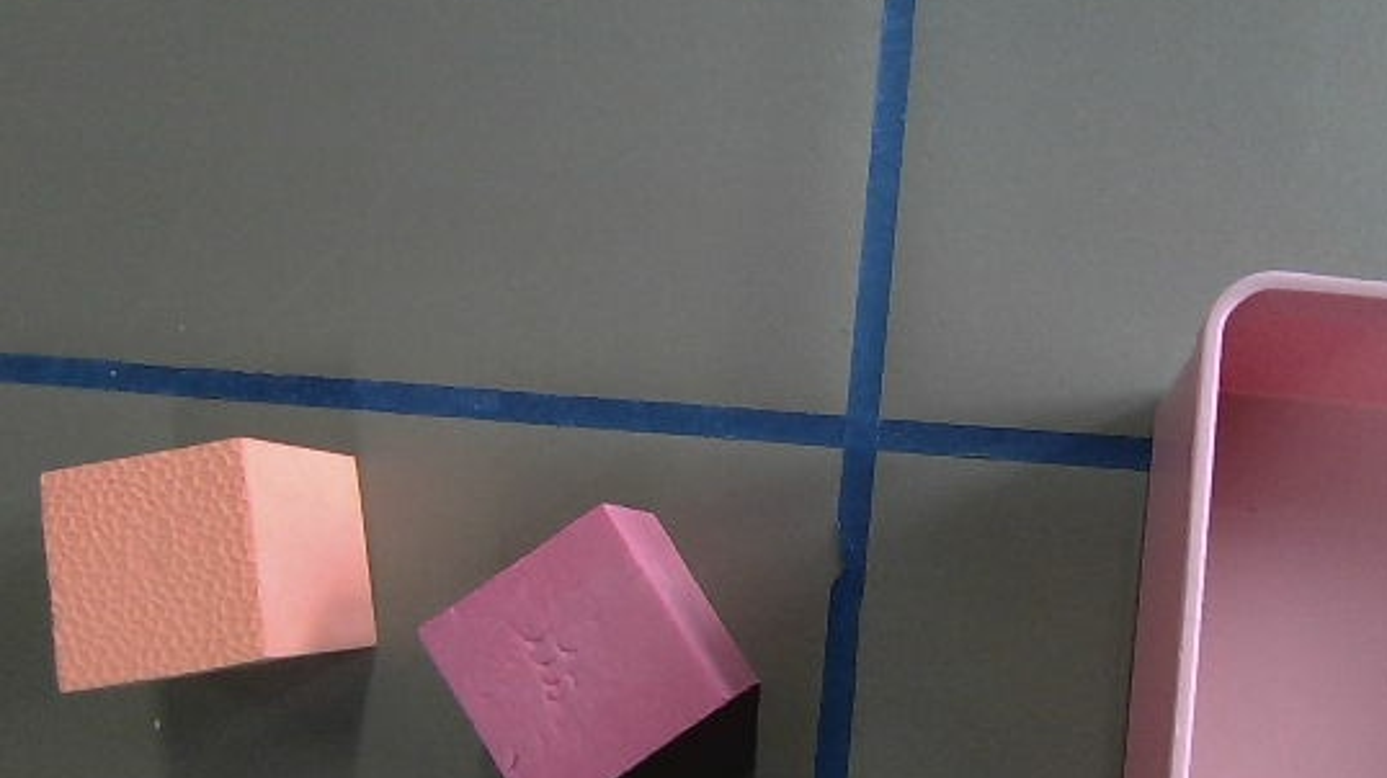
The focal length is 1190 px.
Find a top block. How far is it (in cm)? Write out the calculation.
Pixel: (210, 557)
Edge pixels: (189, 450), (219, 664)
Apparent size = √((219 − 189)² + (664 − 450)²) = 216 px
Physical size ≈ 5.8 cm
Distance = focal length × physical size ÷ apparent size = 1190 × 5.8 ÷ 216 = 32.0 cm
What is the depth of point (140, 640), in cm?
31.5
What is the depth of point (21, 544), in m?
0.385
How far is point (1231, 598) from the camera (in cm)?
34.8
